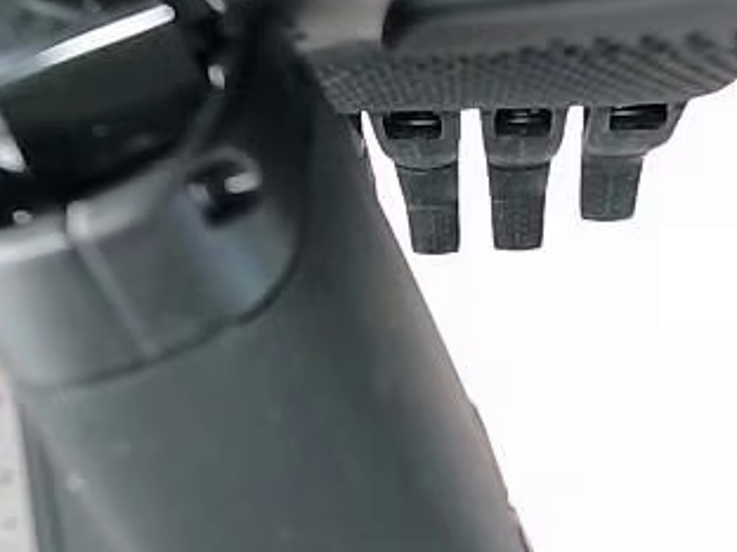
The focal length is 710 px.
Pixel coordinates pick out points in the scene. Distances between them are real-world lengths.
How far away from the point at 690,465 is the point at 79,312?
1.915 feet

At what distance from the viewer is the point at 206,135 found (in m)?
0.05

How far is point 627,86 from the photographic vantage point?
0.08 meters

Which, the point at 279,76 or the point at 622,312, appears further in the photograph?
the point at 622,312

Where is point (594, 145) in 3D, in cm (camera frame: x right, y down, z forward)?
(4.5, -2.6, 14.0)

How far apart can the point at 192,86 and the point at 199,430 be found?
0.087 ft

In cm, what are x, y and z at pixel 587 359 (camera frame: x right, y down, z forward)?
(20.4, 7.8, 64.6)

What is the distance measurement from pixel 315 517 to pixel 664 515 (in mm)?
572

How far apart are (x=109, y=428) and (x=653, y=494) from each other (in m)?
0.59

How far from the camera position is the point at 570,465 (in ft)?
2.06

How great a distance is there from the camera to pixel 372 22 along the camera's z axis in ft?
0.21

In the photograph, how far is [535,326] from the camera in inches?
27.67

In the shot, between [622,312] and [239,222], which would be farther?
[622,312]

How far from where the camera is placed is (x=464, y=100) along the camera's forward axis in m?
0.10

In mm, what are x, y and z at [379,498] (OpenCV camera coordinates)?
(1, 20, 64)

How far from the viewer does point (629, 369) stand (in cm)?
60.9

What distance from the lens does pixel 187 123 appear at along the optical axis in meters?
0.05

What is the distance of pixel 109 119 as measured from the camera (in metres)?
0.05

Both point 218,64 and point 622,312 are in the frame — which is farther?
point 622,312

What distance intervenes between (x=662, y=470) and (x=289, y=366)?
58.0 cm
